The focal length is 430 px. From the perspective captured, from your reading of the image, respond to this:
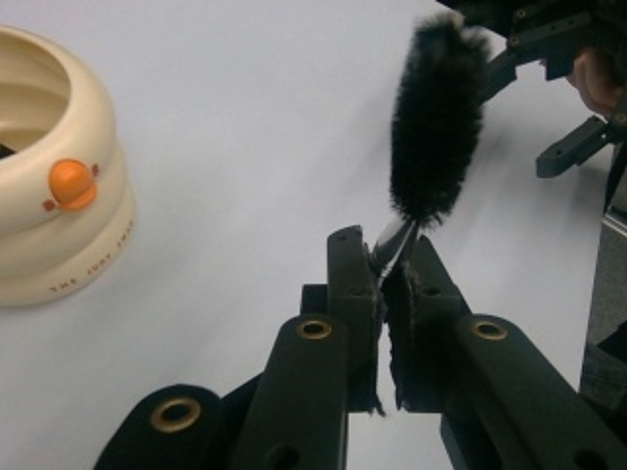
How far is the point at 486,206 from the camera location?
0.332m

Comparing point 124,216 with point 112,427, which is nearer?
point 112,427

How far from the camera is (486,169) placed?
35.4cm

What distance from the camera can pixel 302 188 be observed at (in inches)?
11.86

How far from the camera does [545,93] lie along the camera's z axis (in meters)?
0.435

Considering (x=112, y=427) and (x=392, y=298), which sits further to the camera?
(x=112, y=427)

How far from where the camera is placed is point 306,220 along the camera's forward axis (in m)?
0.288

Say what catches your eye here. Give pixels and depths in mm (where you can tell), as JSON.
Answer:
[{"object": "cup", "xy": [20, 196], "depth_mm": 157}, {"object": "fluffy black bristles", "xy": [435, 118]}]

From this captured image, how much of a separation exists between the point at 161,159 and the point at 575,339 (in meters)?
0.310

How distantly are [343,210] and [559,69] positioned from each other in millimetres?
182

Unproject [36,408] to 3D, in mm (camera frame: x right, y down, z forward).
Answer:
(-129, 81, 203)

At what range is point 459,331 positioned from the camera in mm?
70

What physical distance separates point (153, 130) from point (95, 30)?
111 millimetres

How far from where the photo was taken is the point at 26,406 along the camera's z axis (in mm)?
202

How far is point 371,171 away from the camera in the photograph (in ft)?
1.062

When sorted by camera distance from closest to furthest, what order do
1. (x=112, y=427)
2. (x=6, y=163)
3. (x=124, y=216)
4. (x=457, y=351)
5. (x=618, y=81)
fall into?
1. (x=457, y=351)
2. (x=6, y=163)
3. (x=112, y=427)
4. (x=124, y=216)
5. (x=618, y=81)

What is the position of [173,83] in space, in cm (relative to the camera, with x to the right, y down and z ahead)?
(-10.6, -11.5, 32.6)

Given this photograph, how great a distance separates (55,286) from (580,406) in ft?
0.734
